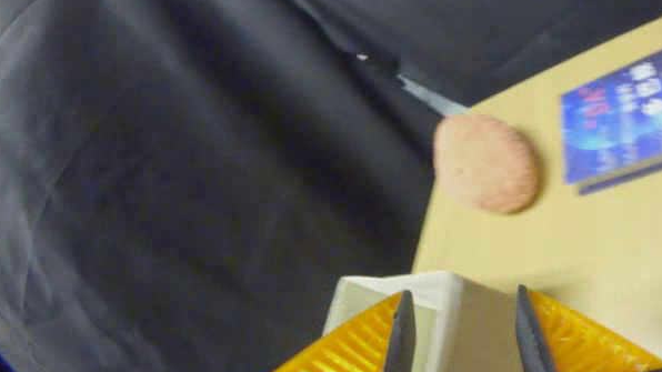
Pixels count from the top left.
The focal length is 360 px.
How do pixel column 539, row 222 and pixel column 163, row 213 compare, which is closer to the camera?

pixel column 539, row 222

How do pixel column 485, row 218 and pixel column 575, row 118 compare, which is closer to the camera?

pixel column 575, row 118

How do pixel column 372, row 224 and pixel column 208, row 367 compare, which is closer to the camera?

pixel column 208, row 367

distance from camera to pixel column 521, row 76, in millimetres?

629

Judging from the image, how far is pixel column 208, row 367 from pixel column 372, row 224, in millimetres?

471

